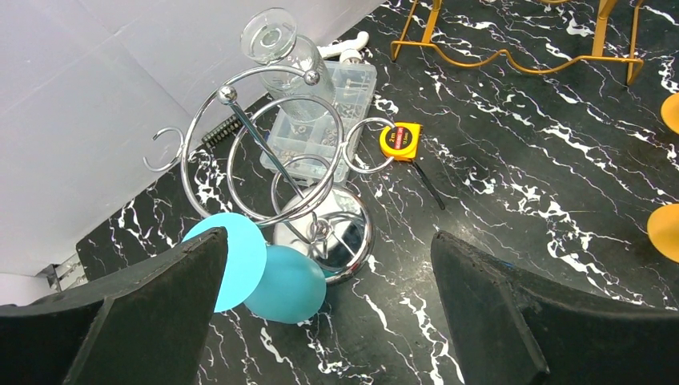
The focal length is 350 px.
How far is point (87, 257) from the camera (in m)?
0.587
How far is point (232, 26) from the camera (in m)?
0.506
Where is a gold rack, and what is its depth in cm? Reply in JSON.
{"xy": [602, 26], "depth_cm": 51.0}
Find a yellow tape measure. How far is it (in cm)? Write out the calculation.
Pixel: (399, 139)
Opposite edges: (395, 160), (402, 122)
Size in pixels = √((402 − 395)² + (160 − 122)²) = 39 px
Actual size ≈ 6.0 cm
Depth = focal length × actual size / size in pixels = 350 × 6.0 / 39 = 53.8 cm
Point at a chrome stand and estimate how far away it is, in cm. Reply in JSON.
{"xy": [323, 224], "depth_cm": 48.4}
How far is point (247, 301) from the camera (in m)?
0.331
